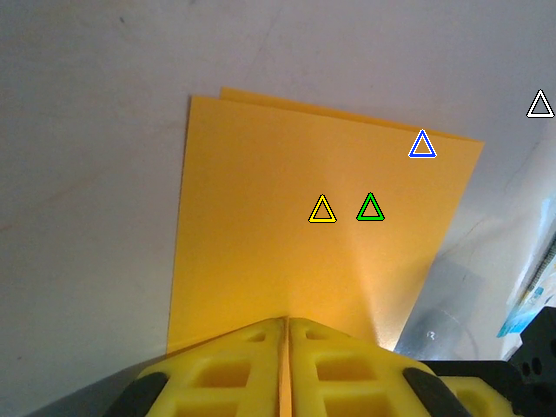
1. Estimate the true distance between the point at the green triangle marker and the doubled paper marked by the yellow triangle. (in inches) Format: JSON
{"estimate_in": 0.8}
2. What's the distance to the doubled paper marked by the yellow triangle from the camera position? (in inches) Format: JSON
{"estimate_in": 3.4}
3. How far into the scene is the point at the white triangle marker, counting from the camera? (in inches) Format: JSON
{"estimate_in": 6.1}
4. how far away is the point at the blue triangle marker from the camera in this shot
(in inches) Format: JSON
{"estimate_in": 4.1}
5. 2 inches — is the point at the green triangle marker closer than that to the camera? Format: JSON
{"estimate": false}
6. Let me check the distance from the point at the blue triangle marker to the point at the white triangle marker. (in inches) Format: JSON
{"estimate_in": 3.7}
